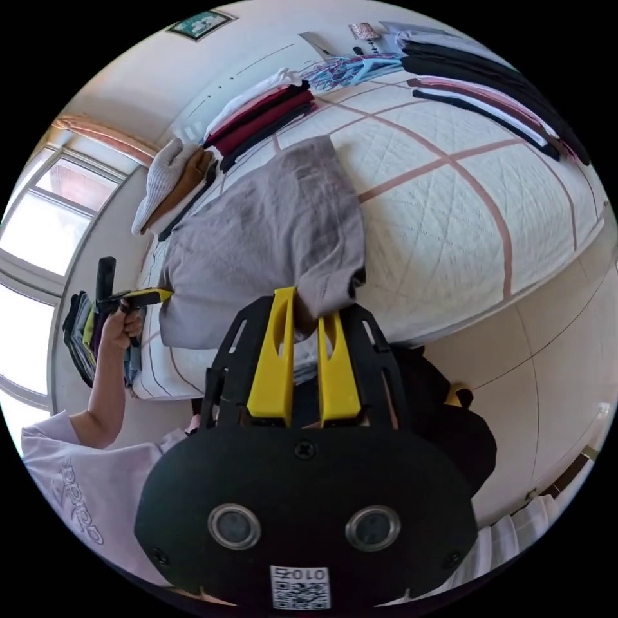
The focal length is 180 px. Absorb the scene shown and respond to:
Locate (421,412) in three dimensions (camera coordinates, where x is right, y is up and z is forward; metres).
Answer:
(0.116, -0.098, 0.150)

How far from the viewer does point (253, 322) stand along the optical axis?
0.093 m

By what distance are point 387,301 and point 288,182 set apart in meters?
0.188

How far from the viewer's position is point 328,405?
6.2 cm

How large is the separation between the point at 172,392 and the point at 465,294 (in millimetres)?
657

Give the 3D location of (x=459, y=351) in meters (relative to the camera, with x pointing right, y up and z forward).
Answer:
(0.570, -0.128, 0.540)

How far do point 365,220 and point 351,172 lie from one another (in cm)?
8.2

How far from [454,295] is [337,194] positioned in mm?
161

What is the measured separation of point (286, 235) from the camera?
18.3cm

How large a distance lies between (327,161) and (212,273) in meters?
0.221

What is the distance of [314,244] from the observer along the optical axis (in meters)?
0.166

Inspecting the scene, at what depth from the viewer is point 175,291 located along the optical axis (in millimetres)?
276

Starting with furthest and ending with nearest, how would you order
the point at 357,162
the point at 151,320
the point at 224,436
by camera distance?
the point at 151,320 > the point at 357,162 > the point at 224,436

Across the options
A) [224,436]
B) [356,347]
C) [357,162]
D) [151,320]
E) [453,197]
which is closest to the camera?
[224,436]

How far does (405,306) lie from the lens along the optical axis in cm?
16.4

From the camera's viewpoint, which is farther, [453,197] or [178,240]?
[178,240]

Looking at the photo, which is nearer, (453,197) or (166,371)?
(453,197)

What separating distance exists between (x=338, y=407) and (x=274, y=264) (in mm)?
166

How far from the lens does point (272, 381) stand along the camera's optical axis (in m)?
0.069

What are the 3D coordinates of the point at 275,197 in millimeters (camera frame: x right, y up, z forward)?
(-42, 150, 198)

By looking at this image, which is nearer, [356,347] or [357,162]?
[356,347]

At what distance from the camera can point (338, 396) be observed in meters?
0.065

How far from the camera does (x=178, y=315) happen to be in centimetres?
26.6
